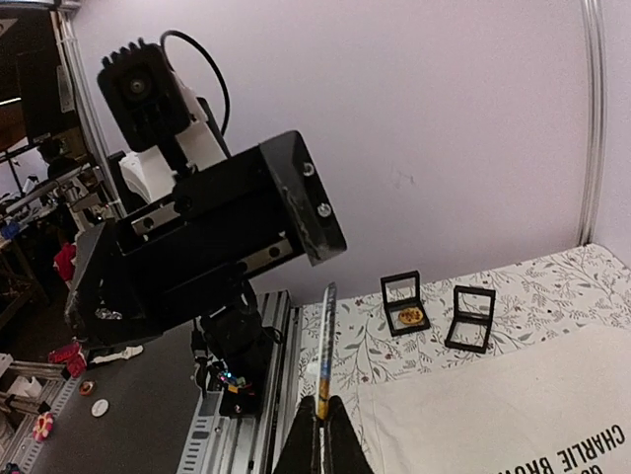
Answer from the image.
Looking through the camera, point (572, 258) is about 585 millimetres away.
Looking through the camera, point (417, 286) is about 581 millimetres away.
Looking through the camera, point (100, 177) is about 582 millimetres away.
